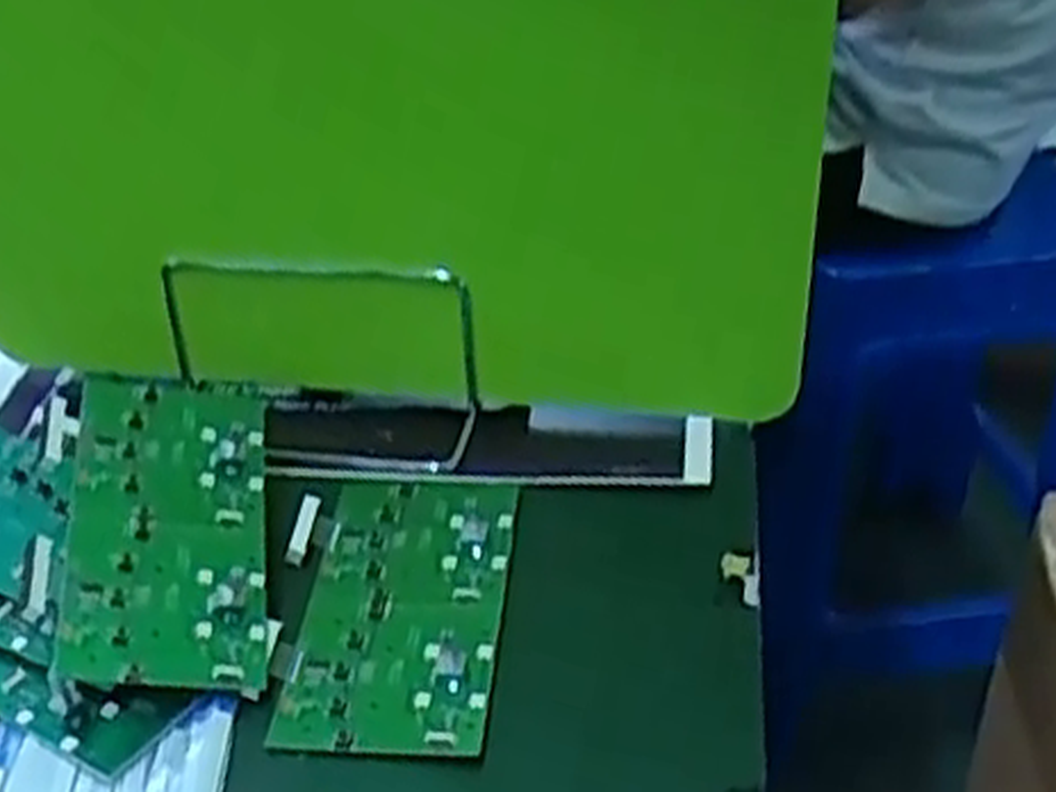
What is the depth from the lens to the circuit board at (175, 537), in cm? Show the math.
Edges: (157, 382), (157, 685)
True size across the line of sight ≈ 12.6 cm
Apparent size = 685 - 382 = 303 px
Focal length ≈ 1380 px
Depth = focal length · true size / apparent size = 1380 · 12.6 / 303 = 57.4 cm
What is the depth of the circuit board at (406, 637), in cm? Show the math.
Edges: (390, 483), (390, 756)
True size across the line of sight ≈ 11.0 cm
Apparent size = 756 - 483 = 273 px
Depth = focal length · true size / apparent size = 1380 · 11.0 / 273 = 55.6 cm
